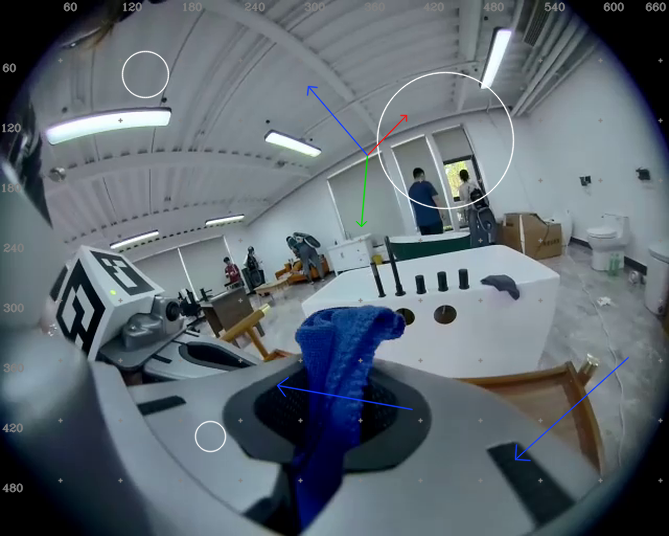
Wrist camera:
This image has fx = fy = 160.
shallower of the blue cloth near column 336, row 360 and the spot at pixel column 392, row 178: The blue cloth near column 336, row 360.
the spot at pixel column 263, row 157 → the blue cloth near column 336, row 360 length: 3.54 metres.
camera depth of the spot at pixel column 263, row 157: 2.45 metres.
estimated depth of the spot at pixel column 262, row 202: 4.42 metres.
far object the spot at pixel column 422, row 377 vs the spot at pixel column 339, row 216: The spot at pixel column 339, row 216.
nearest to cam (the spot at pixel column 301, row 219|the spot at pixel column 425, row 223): The spot at pixel column 425, row 223.
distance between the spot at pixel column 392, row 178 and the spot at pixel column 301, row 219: 2.61 metres.
